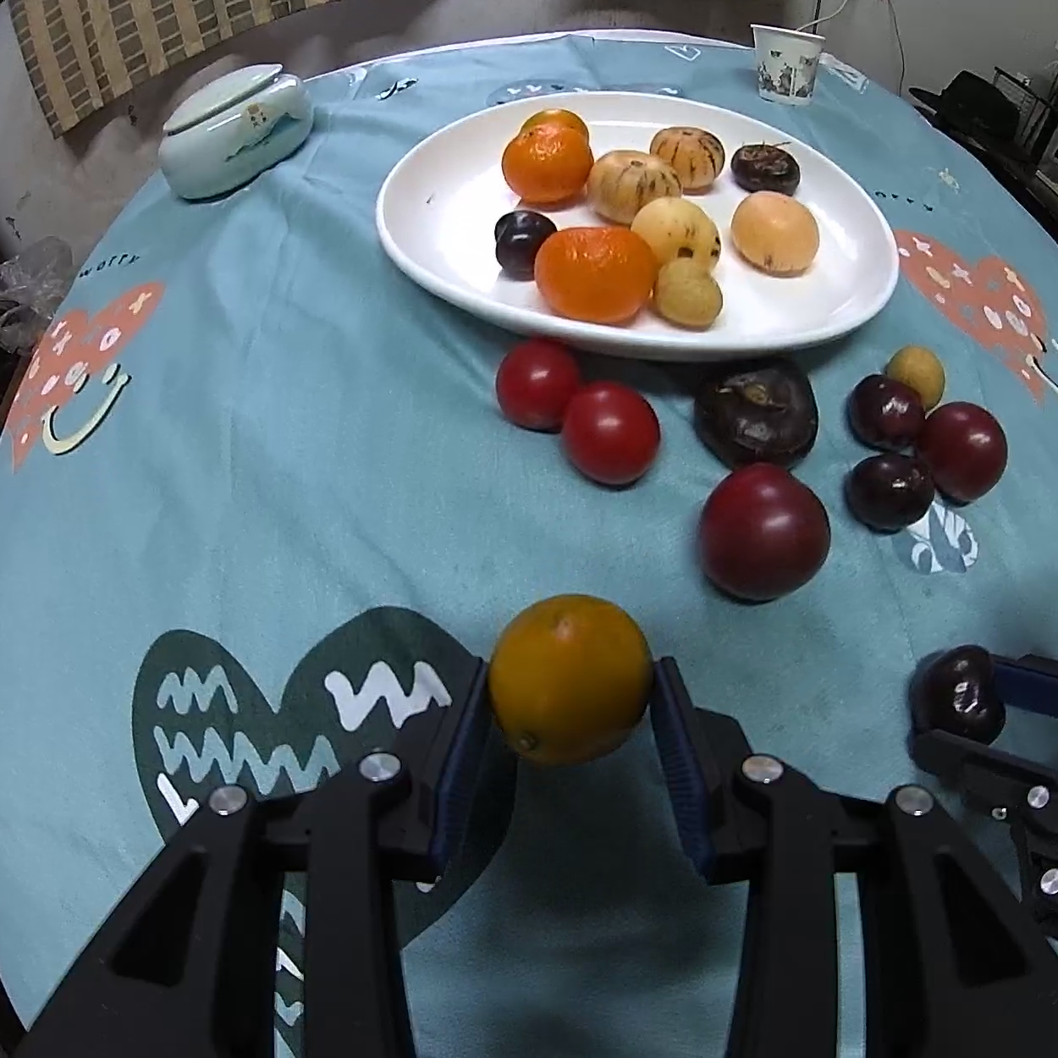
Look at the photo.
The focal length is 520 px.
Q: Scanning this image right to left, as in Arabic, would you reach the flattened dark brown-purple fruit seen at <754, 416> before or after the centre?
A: Before.
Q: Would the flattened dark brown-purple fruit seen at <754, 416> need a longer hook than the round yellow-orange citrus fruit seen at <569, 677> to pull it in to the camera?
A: Yes.
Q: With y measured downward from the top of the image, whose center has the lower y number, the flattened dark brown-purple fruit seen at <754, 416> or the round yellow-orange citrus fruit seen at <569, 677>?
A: The flattened dark brown-purple fruit.
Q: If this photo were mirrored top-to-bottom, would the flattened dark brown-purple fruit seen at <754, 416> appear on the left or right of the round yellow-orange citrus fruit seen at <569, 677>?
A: Right.
